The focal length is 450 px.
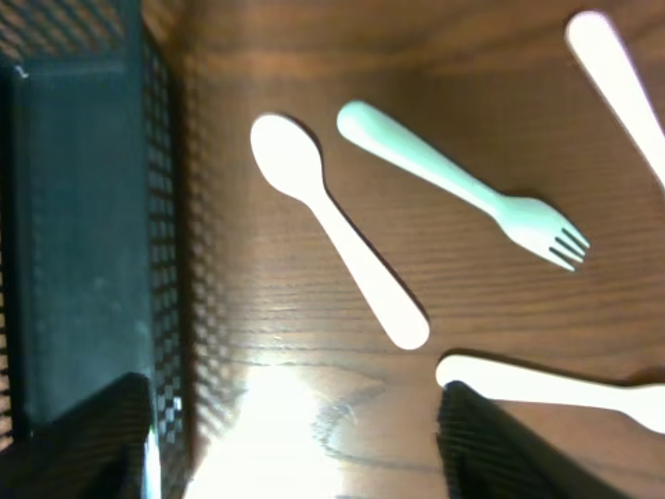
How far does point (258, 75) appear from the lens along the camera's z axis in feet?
0.862

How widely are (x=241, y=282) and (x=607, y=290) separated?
0.211 meters

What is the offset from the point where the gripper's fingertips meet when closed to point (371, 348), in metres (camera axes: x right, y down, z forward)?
(0.032, 0.024, 0.175)

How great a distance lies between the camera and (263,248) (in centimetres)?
26.7

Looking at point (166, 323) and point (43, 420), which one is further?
point (43, 420)

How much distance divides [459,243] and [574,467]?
0.684ft

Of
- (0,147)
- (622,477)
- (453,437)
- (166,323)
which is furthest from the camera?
(622,477)

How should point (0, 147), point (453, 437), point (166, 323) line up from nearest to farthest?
point (453, 437) < point (166, 323) < point (0, 147)

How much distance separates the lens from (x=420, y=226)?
0.267 metres

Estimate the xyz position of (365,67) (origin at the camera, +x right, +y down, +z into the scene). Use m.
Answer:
(0.018, -0.106, 0.263)

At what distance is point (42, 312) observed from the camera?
263 mm

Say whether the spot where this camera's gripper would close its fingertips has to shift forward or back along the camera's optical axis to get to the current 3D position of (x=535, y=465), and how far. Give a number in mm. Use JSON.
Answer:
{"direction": "back", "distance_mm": 29}

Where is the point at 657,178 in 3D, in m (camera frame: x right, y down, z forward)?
(0.181, -0.040, 0.266)

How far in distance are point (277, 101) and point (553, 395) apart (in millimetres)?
233

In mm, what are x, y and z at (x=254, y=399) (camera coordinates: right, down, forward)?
(-48, 91, 270)

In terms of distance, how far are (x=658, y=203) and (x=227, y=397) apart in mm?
273

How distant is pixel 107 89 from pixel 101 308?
13.3 cm

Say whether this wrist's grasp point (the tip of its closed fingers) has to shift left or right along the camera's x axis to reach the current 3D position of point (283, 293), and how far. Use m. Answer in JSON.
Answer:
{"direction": "left", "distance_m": 0.021}

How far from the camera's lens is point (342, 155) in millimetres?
265

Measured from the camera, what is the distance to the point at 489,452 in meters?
0.076

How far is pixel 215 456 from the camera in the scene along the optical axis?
27.1 cm

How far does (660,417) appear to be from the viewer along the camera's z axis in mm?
262

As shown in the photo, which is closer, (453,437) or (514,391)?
(453,437)

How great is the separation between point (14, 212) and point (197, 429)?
17.4cm

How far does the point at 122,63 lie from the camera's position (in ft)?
0.845

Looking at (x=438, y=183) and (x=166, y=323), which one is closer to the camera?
(x=166, y=323)

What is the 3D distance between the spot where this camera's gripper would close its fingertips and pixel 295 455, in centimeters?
19.9
